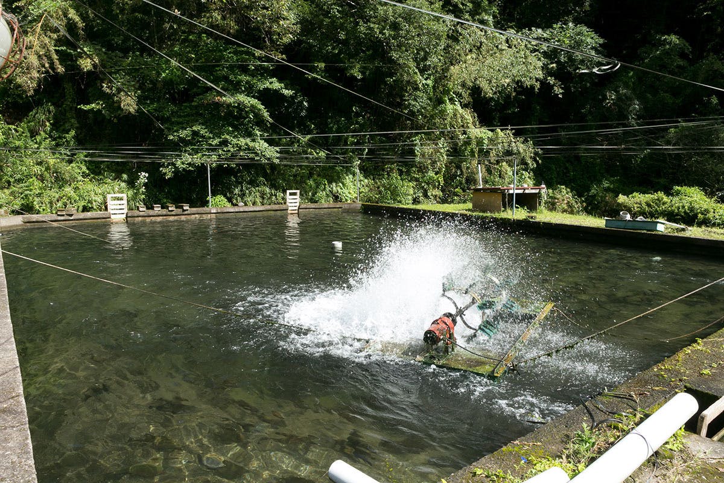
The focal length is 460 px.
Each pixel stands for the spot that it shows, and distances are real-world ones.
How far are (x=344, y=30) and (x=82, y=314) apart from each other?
2137 cm

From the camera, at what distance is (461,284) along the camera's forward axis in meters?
8.50

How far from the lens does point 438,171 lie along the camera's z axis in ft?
90.9

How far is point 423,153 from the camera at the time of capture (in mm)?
26875

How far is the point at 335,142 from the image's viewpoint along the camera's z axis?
1093 inches

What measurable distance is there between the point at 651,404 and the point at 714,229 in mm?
13532

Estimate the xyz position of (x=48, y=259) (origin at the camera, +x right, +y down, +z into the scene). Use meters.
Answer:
(-7.92, 0.45, 11.50)

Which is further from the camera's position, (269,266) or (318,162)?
(318,162)

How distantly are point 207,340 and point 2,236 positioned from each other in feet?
41.8

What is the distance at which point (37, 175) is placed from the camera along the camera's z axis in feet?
66.1

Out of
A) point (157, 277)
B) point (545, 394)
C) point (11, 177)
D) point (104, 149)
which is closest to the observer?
point (545, 394)

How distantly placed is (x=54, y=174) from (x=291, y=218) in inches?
426

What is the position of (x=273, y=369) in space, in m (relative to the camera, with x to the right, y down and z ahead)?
(-1.07, 1.56, 5.52)

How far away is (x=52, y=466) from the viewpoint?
3.70 m

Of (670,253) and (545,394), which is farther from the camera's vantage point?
(670,253)

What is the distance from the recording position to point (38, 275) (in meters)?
9.90

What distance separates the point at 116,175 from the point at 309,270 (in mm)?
16686

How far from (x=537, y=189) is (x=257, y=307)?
15657mm

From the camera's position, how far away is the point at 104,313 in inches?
297

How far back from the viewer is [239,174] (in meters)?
24.7

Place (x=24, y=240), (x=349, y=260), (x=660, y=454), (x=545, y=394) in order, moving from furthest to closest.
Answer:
(x=24, y=240), (x=349, y=260), (x=545, y=394), (x=660, y=454)

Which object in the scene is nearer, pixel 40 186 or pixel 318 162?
pixel 40 186

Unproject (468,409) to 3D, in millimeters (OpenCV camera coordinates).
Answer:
(1084, 1704, 4633)
